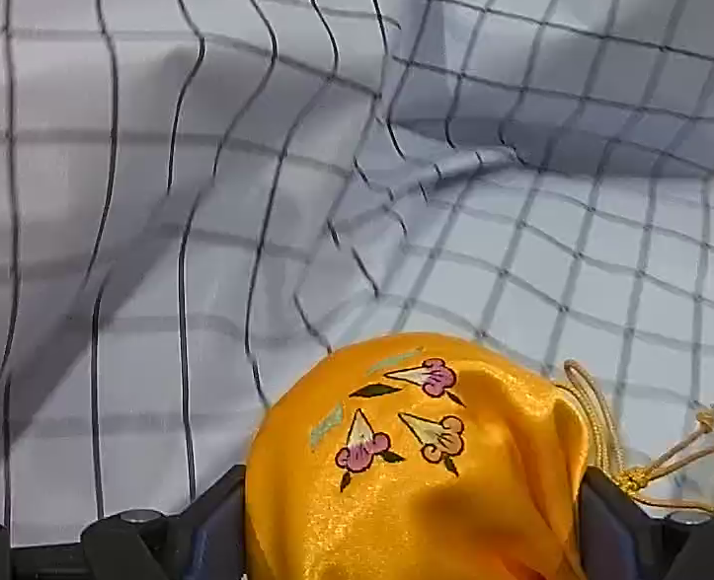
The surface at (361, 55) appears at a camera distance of 31.7 cm.
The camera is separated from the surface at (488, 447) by 12.4 cm.
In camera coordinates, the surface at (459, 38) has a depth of 38.6 cm.
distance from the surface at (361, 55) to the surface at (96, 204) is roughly 14.8 cm
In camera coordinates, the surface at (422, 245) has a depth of 36.2 cm.
